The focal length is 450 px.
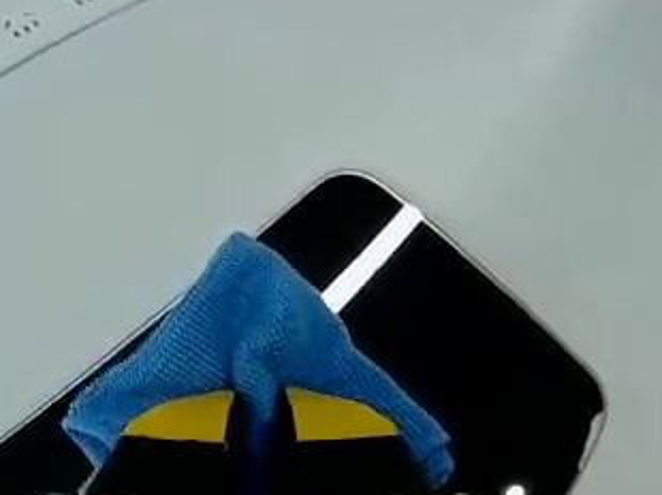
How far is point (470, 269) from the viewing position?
0.583 feet

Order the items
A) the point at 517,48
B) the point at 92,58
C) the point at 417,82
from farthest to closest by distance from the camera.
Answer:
the point at 517,48
the point at 417,82
the point at 92,58

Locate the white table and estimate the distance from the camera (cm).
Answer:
(396, 35), 24.4 cm

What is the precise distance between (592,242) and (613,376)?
0.070 metres

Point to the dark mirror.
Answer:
[481, 357]

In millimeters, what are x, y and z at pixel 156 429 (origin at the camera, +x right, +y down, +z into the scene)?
(-37, 42, 90)

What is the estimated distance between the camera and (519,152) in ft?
0.732

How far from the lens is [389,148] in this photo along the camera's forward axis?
0.663 feet

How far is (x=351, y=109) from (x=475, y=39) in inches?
4.89

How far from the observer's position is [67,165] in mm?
161

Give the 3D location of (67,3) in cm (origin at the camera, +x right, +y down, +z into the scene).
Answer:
(-15.1, -14.3, 20.3)

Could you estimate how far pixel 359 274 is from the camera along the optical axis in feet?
0.541

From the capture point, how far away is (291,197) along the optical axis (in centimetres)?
17.8

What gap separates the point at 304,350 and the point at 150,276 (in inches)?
2.63

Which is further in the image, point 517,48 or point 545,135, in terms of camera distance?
point 517,48

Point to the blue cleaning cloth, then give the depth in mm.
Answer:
(255, 333), 119 mm

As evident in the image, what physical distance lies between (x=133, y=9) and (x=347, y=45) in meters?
0.123

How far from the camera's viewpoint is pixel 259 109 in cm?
19.5

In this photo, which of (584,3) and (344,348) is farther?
(584,3)

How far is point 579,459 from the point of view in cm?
15.2
